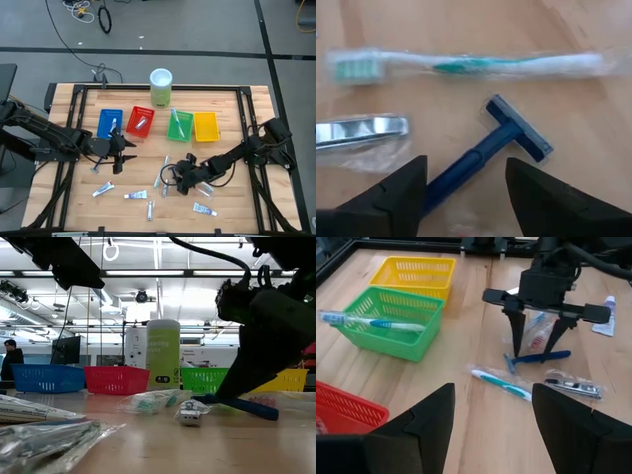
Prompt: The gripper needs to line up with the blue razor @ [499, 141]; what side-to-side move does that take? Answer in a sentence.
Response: The side offset from the fingertips to the blue razor @ [499, 141] works out to 1.3 centimetres to the right.

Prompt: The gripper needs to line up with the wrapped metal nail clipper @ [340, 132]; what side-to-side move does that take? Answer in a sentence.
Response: The side offset from the fingertips to the wrapped metal nail clipper @ [340, 132] works out to 7.1 centimetres to the left.

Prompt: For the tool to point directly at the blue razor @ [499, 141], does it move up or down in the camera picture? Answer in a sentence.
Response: To line up on the blue razor @ [499, 141], the camera view shows the gripper should go up.

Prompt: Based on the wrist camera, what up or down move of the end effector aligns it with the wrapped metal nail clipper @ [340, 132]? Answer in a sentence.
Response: According to the wrist camera, the wrapped metal nail clipper @ [340, 132] sits relative to the claw's center line at 0.9 centimetres up.

